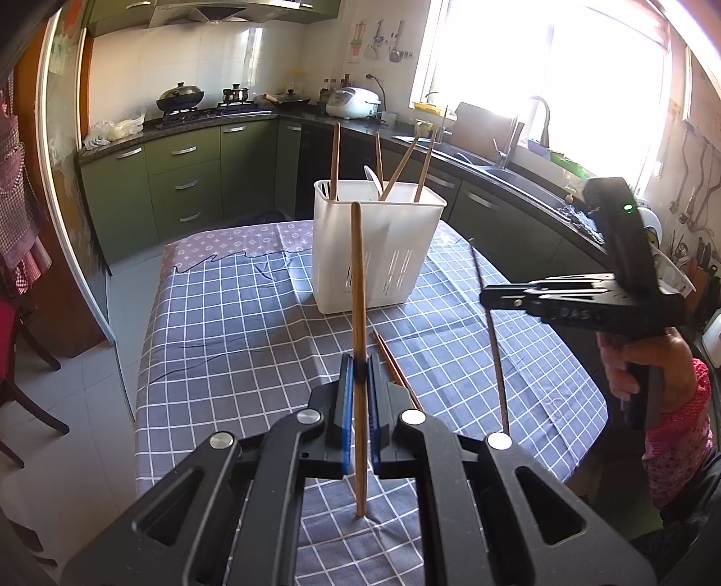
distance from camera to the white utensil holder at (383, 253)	31.2 cm
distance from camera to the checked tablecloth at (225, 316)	32.7 cm
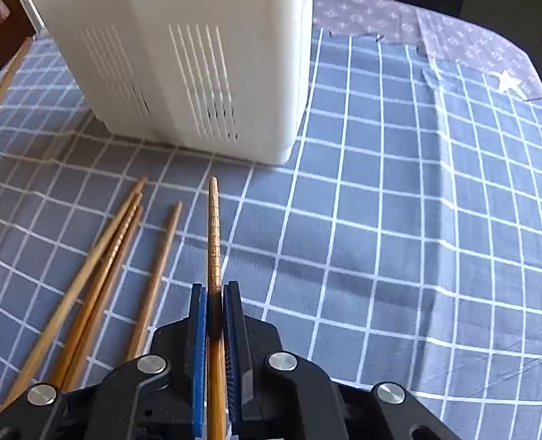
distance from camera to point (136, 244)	18.5 cm
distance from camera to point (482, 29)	30.3 cm
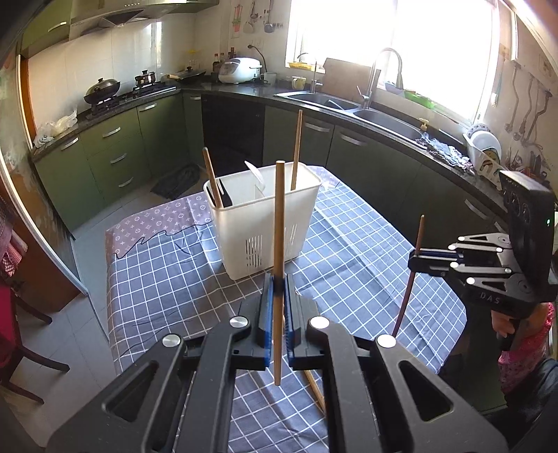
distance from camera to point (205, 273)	34.3 cm
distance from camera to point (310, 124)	89.6 cm
